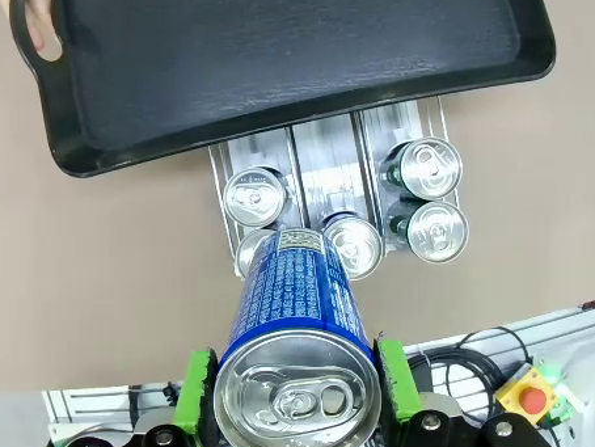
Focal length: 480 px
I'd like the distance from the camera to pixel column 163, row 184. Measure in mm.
roughly 528 mm

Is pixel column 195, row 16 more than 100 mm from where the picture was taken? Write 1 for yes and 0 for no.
1

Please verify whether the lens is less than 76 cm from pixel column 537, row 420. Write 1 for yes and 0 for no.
1

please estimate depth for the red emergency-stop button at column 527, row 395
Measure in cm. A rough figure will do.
roughly 59 cm

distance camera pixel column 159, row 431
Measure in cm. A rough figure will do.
roughly 10 cm

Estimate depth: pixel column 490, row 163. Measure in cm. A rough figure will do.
roughly 51 cm

